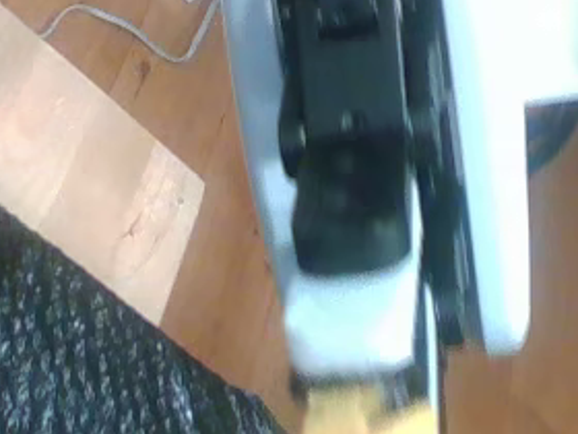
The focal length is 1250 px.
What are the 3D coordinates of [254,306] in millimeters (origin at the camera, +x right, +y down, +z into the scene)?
(-53, 140, 1958)

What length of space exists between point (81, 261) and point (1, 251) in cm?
16.2

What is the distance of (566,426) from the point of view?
7.762ft

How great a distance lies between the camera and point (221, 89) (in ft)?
6.739

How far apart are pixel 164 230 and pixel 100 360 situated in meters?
0.204

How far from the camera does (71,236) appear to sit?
0.679 m

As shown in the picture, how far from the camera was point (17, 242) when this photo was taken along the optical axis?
1.725ft

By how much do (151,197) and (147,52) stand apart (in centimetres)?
124.5

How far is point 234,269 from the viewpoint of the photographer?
6.388 ft

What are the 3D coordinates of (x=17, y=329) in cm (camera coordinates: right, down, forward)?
(-11.1, 4.6, 51.2)

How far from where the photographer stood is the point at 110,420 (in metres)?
0.535

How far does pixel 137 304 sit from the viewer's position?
700mm

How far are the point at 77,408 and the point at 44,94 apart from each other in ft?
0.772

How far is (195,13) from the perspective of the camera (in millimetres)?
2056

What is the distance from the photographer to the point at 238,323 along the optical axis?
6.296ft

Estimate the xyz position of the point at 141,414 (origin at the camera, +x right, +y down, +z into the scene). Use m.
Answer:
(-0.065, 0.087, 0.548)
